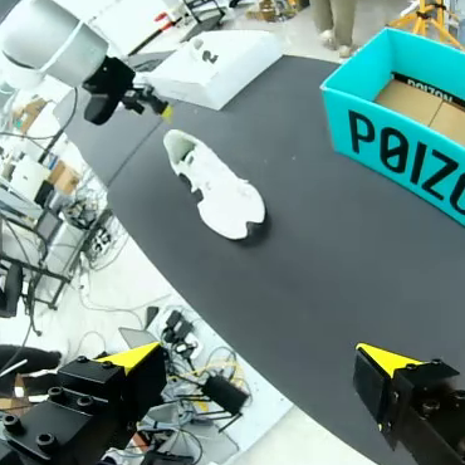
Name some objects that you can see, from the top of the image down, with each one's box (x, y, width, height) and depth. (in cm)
white box: [143, 30, 140, 81], 76.2 cm
white sneaker: [163, 129, 103, 111], 44.6 cm
cardboard box: [48, 161, 34, 34], 217.4 cm

